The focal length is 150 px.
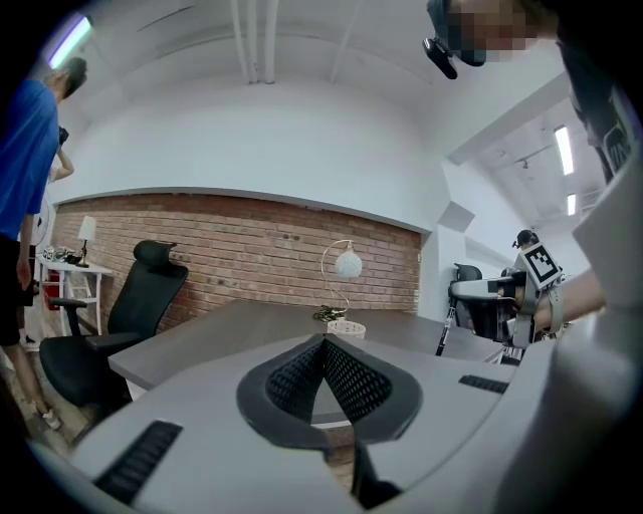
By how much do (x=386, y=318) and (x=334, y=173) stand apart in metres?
1.017

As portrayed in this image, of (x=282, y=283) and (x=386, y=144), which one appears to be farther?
(x=386, y=144)

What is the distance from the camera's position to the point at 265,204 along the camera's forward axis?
998 mm

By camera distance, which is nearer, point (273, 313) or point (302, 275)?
point (273, 313)

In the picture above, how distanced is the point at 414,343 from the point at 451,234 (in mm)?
1154

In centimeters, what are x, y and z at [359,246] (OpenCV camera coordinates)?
(27.4, -7.7, 110.9)

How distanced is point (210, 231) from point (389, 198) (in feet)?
4.316

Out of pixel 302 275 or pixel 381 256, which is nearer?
pixel 302 275

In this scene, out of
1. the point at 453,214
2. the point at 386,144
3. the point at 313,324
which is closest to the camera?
the point at 313,324

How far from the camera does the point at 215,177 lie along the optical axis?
813mm

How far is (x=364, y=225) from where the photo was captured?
1137 millimetres

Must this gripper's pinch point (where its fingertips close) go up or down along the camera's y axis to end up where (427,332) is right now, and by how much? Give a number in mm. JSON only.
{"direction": "down", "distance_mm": 298}

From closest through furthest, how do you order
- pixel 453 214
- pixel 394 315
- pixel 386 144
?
pixel 394 315
pixel 453 214
pixel 386 144

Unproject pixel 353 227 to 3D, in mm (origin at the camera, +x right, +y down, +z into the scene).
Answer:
(231, -222, 1116)

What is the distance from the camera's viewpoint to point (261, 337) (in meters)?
0.427

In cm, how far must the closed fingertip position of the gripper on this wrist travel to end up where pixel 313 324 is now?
57.5

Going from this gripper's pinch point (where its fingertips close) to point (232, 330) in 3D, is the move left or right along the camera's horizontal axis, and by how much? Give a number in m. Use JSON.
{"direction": "left", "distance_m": 0.305}

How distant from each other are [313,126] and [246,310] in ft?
4.579

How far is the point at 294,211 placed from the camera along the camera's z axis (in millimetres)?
1036

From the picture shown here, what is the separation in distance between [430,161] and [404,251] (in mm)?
944

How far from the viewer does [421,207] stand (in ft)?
3.691

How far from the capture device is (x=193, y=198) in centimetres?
88.5

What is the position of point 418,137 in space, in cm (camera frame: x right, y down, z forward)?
(108.5, -135.8, 127.5)

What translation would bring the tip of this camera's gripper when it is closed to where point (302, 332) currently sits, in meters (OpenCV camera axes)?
(-0.080, 0.229, 0.414)

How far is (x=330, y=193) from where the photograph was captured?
3.149 ft

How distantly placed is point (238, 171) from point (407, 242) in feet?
4.630

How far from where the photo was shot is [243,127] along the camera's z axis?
88.7 centimetres
